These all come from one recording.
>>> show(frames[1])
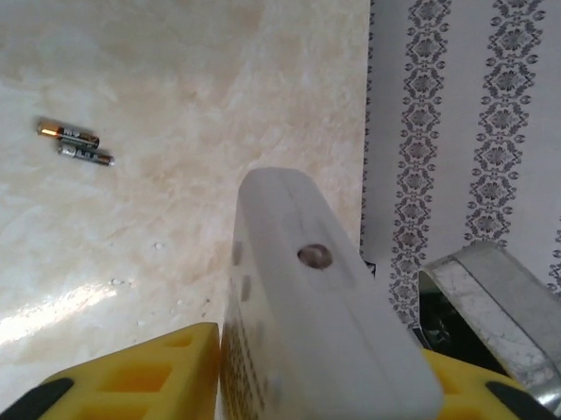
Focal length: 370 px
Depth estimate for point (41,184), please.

Roughly 27.5 cm.

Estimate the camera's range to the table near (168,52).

That's 33.9 cm.

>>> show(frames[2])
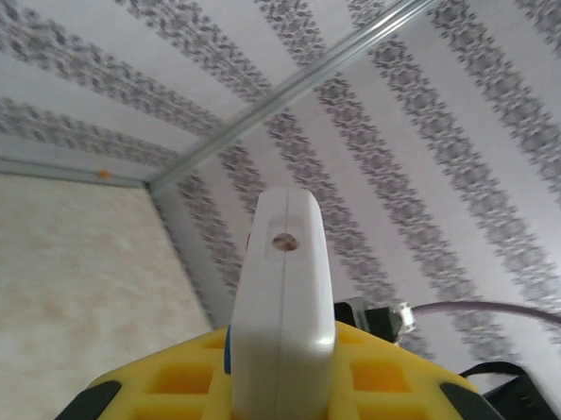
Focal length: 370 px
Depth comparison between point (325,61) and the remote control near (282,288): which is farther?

The farther one is point (325,61).

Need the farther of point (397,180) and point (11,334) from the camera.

That's point (397,180).

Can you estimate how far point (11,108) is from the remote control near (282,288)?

It comes to 59.5 cm.

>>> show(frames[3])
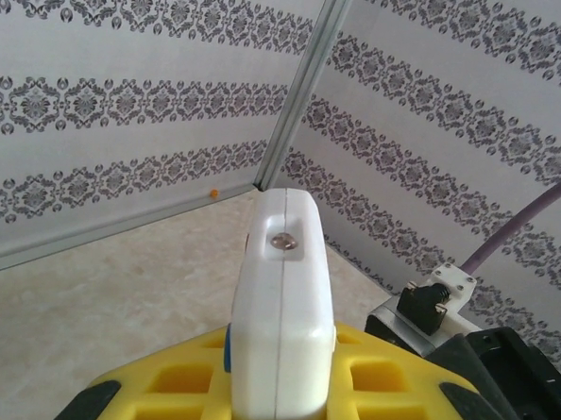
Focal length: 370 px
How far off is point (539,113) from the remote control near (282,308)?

My estimate is 68.3 cm.

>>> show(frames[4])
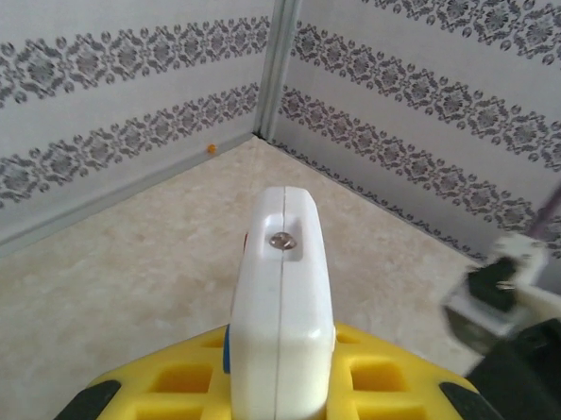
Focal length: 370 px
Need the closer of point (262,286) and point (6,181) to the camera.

Going with point (262,286).

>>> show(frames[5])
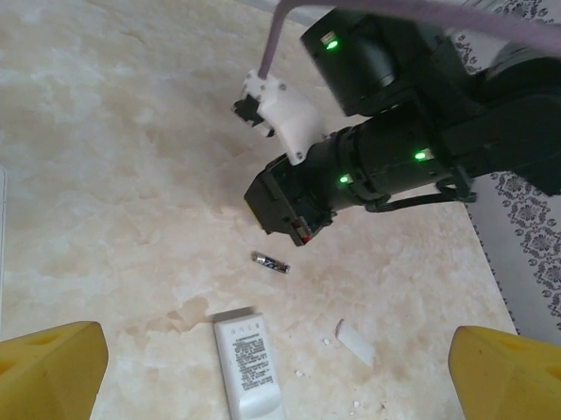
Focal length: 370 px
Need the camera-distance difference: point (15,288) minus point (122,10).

Roughly -14.8 cm.

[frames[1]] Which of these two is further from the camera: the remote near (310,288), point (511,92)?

Point (511,92) is further away.

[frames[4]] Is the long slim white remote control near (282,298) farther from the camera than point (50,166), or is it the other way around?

The more distant is point (50,166).

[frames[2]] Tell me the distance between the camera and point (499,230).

70.1 cm.

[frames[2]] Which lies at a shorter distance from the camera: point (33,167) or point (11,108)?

Looks like point (11,108).

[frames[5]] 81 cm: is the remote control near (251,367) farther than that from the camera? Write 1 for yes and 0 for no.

0

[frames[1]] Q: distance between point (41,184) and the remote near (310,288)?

It's about 28.7 cm.

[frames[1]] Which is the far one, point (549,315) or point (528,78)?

Point (528,78) is further away.

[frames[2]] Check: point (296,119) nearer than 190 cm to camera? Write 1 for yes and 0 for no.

1

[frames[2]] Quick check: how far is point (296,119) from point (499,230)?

Roughly 46.6 cm.

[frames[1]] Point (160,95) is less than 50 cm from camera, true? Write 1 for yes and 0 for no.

1

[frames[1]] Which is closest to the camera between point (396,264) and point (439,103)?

The closer one is point (439,103).

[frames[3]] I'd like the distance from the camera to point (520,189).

62.0 cm.

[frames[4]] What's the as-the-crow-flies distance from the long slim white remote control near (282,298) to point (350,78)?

Approximately 72.0 cm.

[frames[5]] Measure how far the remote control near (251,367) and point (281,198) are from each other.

Estimated: 15.8 cm.

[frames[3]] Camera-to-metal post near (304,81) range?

The depth is 79.5 cm.

